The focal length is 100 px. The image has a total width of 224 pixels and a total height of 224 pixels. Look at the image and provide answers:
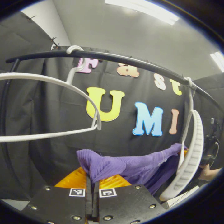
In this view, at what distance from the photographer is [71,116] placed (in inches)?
28.70

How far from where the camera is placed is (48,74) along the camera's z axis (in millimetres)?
691

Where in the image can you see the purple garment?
[130,166]

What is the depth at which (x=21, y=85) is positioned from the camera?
517 mm

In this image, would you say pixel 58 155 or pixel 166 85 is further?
pixel 166 85

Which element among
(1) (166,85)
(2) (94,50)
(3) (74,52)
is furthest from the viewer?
(1) (166,85)

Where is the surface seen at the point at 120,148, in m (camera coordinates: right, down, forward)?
(0.081, 0.330, 0.759)

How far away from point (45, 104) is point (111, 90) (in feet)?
1.884

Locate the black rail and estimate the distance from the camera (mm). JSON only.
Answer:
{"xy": [127, 61], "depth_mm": 167}

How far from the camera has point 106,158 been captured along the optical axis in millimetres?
114

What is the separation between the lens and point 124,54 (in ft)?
3.190

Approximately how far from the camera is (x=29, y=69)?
0.558m

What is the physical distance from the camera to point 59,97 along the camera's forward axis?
2.374ft

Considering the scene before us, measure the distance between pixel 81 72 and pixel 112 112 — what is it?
0.508 meters

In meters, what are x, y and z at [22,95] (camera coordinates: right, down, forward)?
(-0.698, -0.158, 0.538)

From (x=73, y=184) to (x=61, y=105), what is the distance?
0.765 m

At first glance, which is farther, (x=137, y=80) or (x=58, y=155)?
(x=137, y=80)

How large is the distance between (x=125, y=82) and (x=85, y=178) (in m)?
0.936

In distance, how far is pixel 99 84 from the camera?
33.34 inches
